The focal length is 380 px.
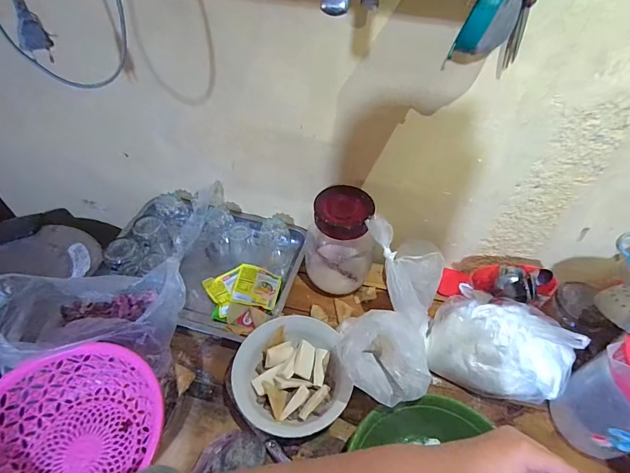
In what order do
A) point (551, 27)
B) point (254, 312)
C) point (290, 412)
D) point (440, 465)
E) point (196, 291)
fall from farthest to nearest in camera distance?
point (196, 291)
point (254, 312)
point (290, 412)
point (551, 27)
point (440, 465)

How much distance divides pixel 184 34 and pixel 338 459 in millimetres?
611

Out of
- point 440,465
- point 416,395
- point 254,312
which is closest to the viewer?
point 440,465

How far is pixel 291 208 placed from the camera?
2.697ft

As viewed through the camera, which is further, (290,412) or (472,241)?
(472,241)

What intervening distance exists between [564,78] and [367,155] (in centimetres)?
29.4

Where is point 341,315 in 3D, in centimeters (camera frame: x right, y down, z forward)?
(5.1, 15.2, 72.5)

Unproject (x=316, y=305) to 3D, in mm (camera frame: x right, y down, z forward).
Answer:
(3, 132, 721)

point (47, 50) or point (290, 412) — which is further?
point (290, 412)

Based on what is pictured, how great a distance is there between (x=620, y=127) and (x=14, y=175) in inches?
54.82

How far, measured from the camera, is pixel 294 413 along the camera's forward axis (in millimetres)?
586

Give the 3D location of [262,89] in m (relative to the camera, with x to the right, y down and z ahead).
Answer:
(-0.086, -0.241, 0.621)

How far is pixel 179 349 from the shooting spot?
67.6cm

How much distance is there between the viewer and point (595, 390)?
51.2cm

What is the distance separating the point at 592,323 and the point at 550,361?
12.5 centimetres

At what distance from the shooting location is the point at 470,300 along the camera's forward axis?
615 mm

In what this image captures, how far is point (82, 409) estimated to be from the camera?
605 mm

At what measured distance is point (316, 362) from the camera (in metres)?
0.63

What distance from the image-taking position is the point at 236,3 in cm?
53.0

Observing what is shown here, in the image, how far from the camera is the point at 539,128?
1.765 ft

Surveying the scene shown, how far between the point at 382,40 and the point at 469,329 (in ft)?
1.46

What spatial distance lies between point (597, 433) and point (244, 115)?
728mm
